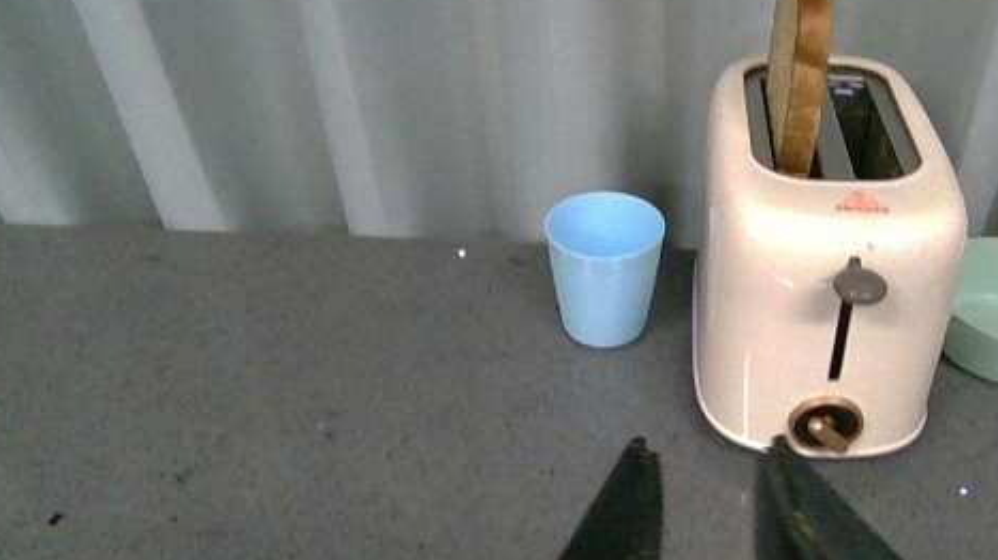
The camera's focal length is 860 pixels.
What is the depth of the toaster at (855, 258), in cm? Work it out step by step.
Actual span ≈ 12.9 cm
Endpoints: (702, 245), (957, 267)
Span in the image = sqrt((957 - 702)^2 + (267 - 245)^2) = 256 px
Distance = focal length * actual span / span in the image = 860 * 12.9 / 256 = 43.3 cm
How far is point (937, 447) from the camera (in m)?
0.51
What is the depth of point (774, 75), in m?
0.49
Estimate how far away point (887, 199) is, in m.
0.41
